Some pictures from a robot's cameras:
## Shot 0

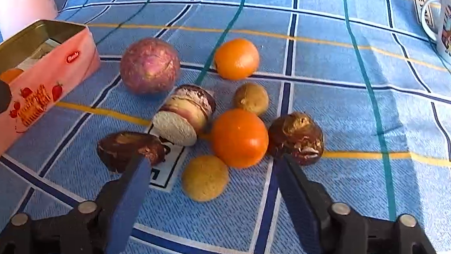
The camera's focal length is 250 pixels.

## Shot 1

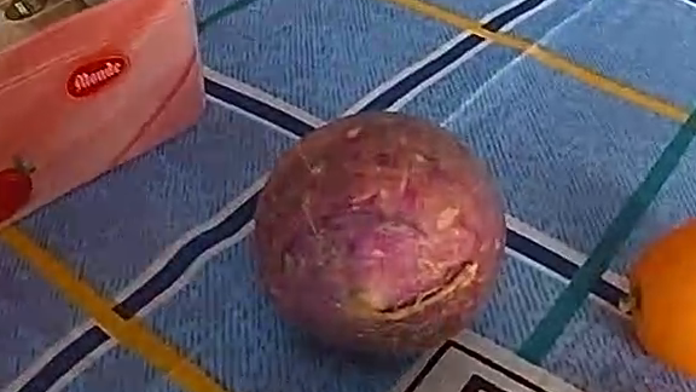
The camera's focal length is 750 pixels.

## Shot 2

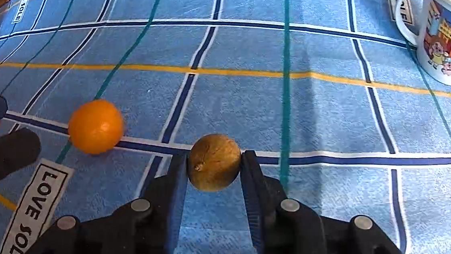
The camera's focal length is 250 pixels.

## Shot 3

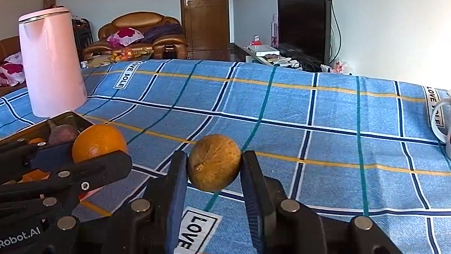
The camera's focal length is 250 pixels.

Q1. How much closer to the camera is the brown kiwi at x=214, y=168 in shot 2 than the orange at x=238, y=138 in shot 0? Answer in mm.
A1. 28

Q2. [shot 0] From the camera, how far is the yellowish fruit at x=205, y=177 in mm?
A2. 127

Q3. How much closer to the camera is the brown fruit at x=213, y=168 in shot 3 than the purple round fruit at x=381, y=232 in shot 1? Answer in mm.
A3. 22

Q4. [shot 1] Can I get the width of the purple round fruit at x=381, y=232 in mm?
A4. 48

